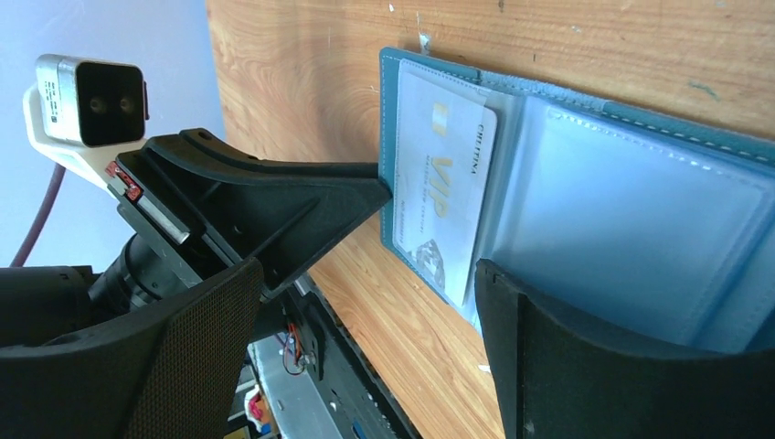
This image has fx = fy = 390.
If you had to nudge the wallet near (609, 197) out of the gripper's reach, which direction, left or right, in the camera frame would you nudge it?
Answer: right
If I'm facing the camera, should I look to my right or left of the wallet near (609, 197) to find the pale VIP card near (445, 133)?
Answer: right
